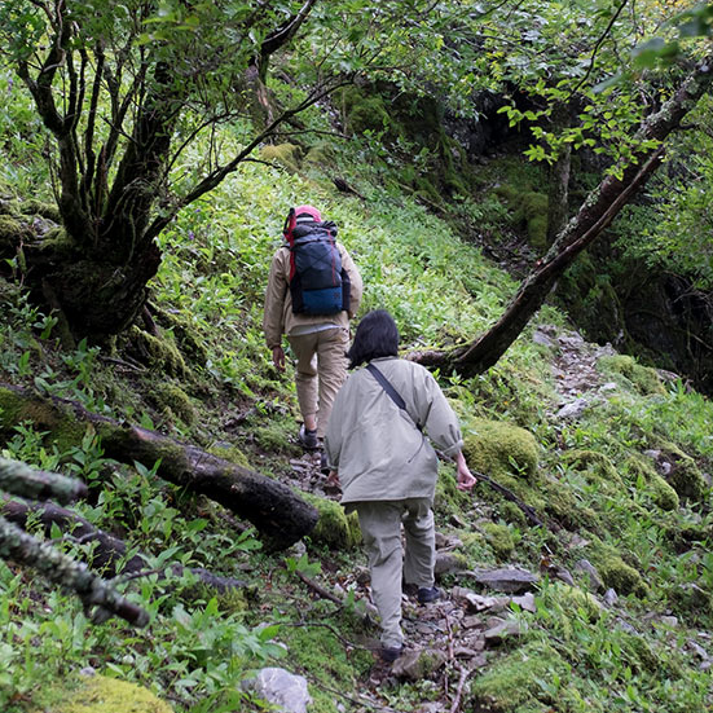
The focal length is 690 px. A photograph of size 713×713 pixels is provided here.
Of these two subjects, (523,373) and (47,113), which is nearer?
(47,113)

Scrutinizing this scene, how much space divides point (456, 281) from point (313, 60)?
327 inches

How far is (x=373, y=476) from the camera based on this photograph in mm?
4290

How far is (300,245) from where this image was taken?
5.94m

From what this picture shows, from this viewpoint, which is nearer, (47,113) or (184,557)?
(184,557)

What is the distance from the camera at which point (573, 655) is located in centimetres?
442

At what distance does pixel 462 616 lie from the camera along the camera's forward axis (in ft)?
15.8

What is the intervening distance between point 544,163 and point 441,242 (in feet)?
27.6

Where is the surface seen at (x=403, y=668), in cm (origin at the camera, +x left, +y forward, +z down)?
(-28, 409, 186)

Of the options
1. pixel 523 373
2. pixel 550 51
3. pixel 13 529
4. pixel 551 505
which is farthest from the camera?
pixel 523 373

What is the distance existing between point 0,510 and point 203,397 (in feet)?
10.3

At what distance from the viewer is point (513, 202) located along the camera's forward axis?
62.9 ft

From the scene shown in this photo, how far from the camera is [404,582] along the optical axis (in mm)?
5058

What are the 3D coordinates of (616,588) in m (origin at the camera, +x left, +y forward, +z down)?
(-2.34, 6.14, 2.08)

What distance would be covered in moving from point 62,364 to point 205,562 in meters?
2.14

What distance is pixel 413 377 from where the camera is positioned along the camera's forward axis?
4.57 meters

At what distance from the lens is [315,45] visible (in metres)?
5.46

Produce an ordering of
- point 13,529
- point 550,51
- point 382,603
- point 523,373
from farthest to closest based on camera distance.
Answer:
point 523,373 → point 550,51 → point 382,603 → point 13,529

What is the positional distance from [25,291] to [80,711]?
401cm

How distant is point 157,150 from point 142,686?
12.6ft

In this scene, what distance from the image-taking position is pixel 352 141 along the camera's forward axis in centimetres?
507

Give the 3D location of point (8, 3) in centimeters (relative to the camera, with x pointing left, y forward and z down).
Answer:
(200, 397, -203)

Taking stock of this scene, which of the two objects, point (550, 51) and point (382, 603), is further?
point (550, 51)
